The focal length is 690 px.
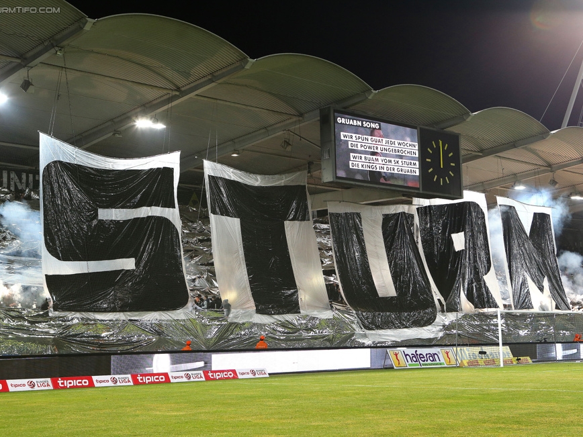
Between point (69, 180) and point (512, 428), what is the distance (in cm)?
1332

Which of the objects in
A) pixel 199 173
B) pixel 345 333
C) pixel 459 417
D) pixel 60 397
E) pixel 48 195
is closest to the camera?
pixel 459 417

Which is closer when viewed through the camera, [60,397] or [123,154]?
[60,397]

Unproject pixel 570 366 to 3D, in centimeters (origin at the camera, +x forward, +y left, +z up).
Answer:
(2101, -855, -455)

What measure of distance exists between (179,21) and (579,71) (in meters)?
25.0

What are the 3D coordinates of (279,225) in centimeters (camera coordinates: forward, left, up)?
(2113, 36, -23)

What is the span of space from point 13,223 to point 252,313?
10.3 metres

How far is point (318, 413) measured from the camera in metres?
8.41

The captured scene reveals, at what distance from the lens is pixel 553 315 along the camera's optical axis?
29653 mm

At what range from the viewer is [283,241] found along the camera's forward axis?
69.3 feet

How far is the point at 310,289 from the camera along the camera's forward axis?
69.9 ft

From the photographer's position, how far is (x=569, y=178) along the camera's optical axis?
31332 millimetres

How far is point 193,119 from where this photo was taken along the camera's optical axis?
21.8 metres

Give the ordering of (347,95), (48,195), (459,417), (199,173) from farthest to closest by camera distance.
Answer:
(199,173), (347,95), (48,195), (459,417)

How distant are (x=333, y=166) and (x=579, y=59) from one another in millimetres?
21691

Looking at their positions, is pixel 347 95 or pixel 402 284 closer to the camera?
pixel 347 95

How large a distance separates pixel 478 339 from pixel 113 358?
1475 centimetres

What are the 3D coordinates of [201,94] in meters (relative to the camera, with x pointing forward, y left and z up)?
(19.62, 2.56, 3.55)

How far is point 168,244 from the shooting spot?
18.2 meters

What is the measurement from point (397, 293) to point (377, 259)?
4.56ft

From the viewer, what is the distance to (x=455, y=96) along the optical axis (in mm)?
45718

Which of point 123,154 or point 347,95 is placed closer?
point 347,95

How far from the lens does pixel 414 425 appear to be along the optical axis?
684 centimetres
